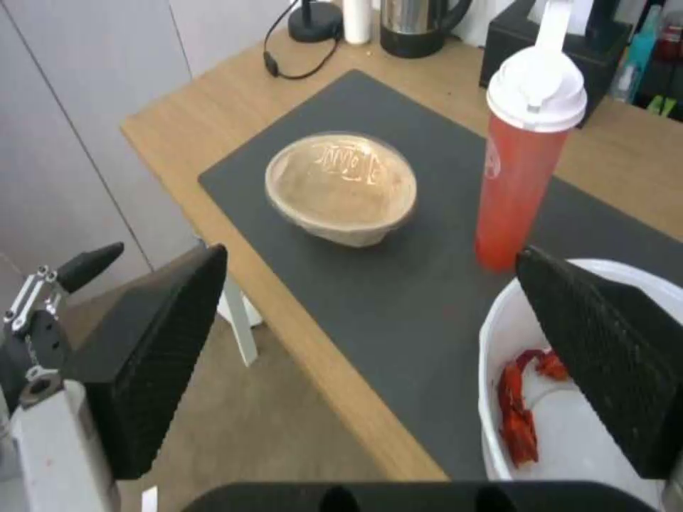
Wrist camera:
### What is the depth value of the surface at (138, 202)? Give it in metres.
approx. 1.384 m

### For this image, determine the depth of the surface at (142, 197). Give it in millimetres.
approx. 1387 mm

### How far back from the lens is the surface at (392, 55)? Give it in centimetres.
approx. 79.8 cm

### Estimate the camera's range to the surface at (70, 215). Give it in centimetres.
approx. 126.2 cm

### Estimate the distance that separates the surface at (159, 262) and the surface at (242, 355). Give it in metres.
approx. 0.605 m

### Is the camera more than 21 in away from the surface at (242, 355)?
yes

